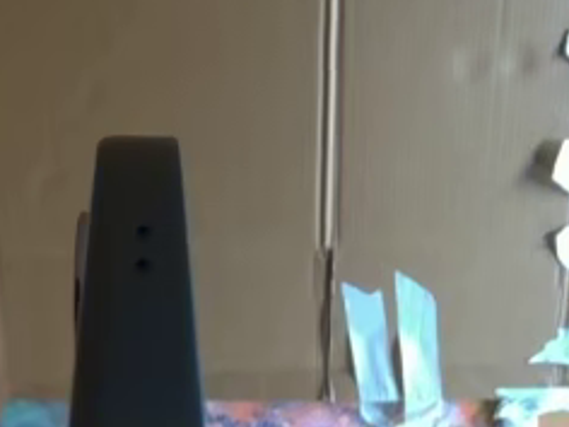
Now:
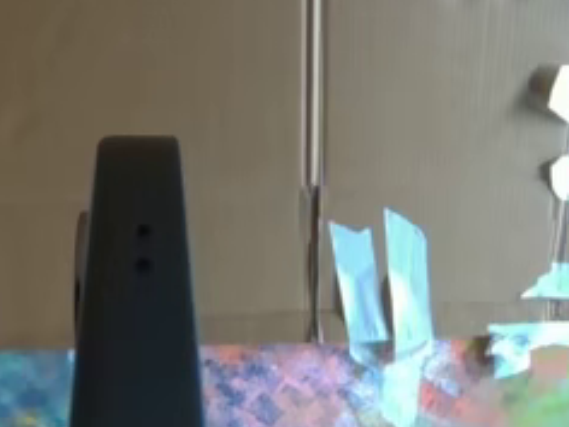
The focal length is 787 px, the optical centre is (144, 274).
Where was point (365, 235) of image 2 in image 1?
[376, 296]
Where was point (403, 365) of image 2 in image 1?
[413, 426]
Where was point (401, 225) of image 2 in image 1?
[411, 288]
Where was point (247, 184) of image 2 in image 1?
[263, 245]
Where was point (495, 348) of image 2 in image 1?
[503, 412]
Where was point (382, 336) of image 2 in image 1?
[392, 396]
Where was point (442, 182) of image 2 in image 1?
[451, 247]
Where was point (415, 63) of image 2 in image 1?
[425, 135]
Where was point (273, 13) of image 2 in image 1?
[291, 84]
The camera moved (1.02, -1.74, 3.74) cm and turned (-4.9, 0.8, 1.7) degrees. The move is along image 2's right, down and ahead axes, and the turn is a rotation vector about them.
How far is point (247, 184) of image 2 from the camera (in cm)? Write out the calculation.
Match in image 1: (263, 245)
Lens distortion: small
Without the rotation = (263, 245) rotated by (4.9, -0.8, -1.7) degrees = (251, 174)
Disparity in y = 174 - 184 = -10 px
Pixels from centre = 174 - 274 = -100 px
Depth = (focal length * move down - pixels from centre * move ahead) / disparity = (787 * (-1.74) - (-100) * 3.74) / (-10) = (-1369.38 - (-374)) / (-10) = -995.38 / (-10) = 99.5 cm
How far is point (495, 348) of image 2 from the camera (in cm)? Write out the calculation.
Match in image 1: (503, 412)
Lens distortion: small
Without the rotation = (503, 412) rotated by (4.9, -0.8, -1.7) degrees = (489, 333)
Disparity in y = 333 - 348 = -15 px
Pixels from centre = 333 - 274 = 59 px
Depth = (focal length * move down - pixels from centre * move ahead) / disparity = (787 * (-1.74) - 59 * 3.74) / (-15) = (-1369.38 - 220.66) / (-15) = -1590.04 / (-15) = 106.0 cm
